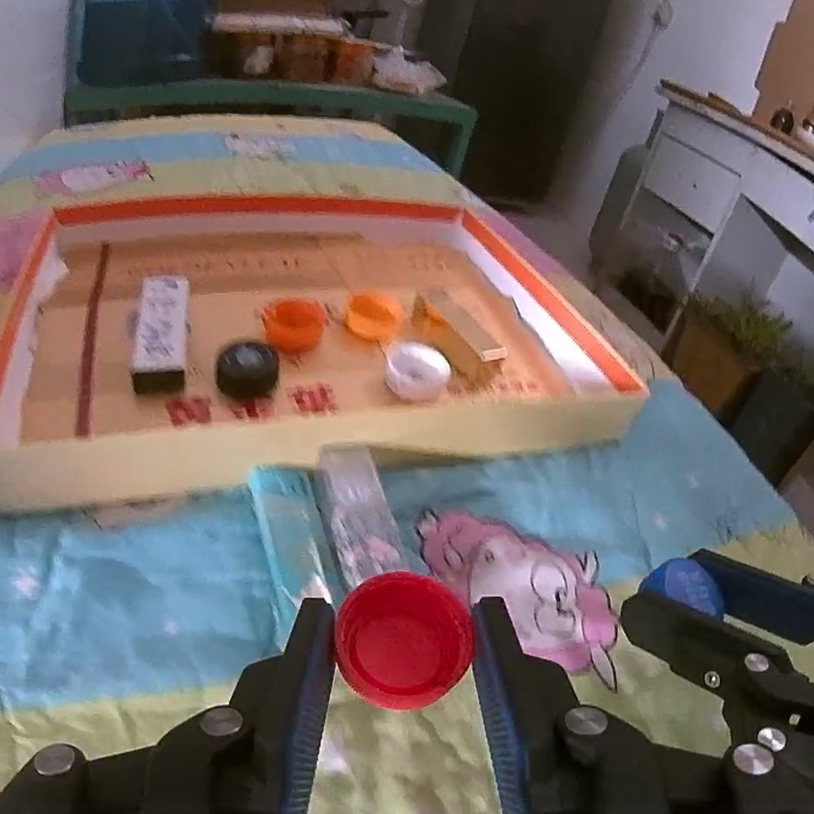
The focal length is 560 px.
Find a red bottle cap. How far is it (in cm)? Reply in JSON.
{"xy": [404, 632], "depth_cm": 12.2}
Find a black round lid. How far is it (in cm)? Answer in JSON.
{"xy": [246, 368], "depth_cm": 23.6}
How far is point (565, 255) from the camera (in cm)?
195.3
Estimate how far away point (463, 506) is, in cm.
22.5
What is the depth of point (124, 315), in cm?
25.9
